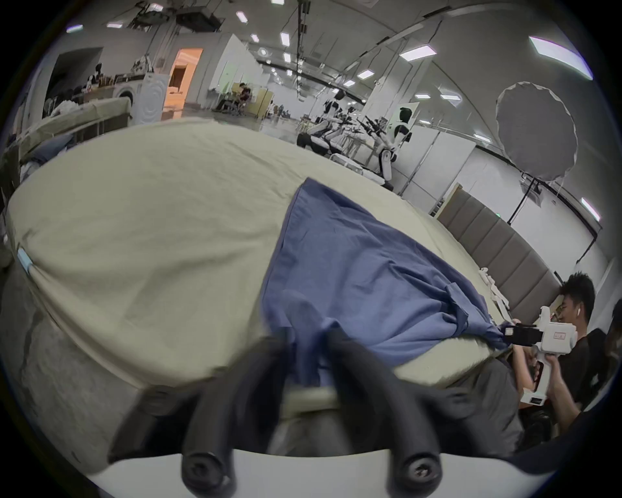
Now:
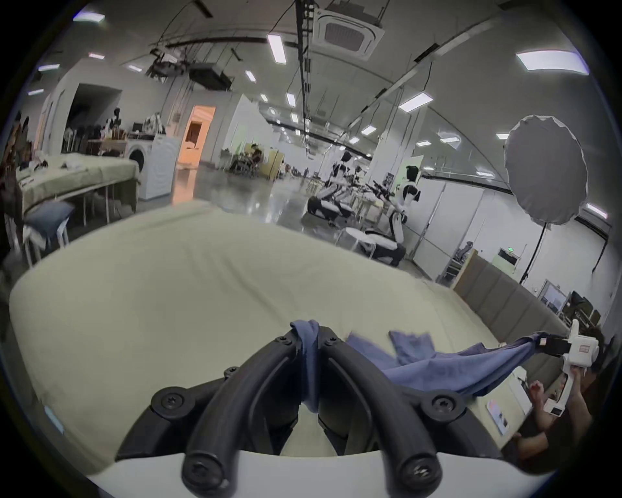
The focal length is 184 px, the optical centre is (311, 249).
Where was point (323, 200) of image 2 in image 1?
[313, 136]
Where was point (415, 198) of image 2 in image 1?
[406, 139]
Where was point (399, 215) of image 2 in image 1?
[389, 152]
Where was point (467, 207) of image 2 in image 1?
[457, 158]
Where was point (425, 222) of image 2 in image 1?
[414, 166]
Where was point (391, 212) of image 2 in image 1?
[381, 149]
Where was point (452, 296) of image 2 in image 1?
[435, 221]
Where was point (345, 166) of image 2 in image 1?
[337, 104]
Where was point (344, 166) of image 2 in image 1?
[337, 104]
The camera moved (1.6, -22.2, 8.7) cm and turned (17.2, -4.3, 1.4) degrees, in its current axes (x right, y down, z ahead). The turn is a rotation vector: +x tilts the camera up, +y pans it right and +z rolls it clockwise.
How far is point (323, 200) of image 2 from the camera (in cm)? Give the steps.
Match in image 1: (313, 136)
Lens distortion: too large to triangulate
Estimated depth: about 390.0 cm
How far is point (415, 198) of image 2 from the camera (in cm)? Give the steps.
Match in image 1: (406, 139)
Lens distortion: too large to triangulate
Estimated depth: about 238.3 cm
